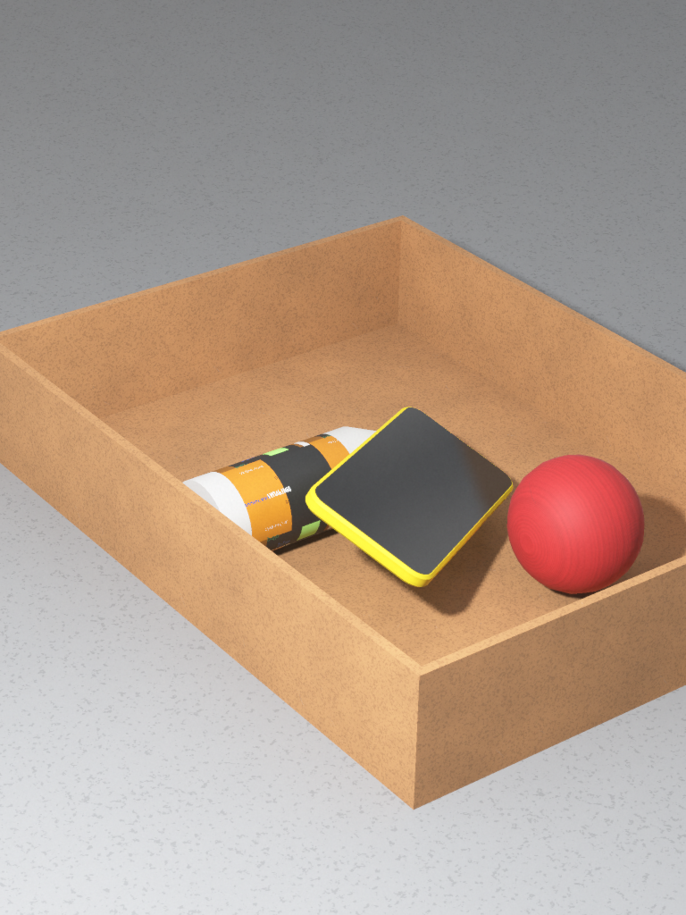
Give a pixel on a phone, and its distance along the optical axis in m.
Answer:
[410,496], 1.211 m

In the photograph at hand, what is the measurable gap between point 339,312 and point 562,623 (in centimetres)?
43.0

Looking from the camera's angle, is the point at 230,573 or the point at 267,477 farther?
the point at 267,477

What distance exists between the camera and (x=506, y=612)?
1.213 meters

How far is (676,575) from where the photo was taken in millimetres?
1122

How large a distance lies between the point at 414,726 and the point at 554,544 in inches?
6.87

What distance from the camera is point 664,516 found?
129.9 cm

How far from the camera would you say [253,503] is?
1.221 m

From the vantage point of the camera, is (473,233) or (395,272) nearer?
(395,272)

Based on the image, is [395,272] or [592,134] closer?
[395,272]

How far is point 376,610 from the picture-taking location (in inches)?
47.71

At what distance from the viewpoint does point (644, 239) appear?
64.07 inches

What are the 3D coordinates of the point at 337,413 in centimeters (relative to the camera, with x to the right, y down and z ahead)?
(-0.3, -2.6, 139.5)

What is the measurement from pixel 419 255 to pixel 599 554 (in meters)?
0.333

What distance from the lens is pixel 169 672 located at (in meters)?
1.166

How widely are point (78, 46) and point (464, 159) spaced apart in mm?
384

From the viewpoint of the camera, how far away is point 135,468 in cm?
120.5

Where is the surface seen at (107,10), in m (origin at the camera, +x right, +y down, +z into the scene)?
(-0.203, -0.386, 2.017)
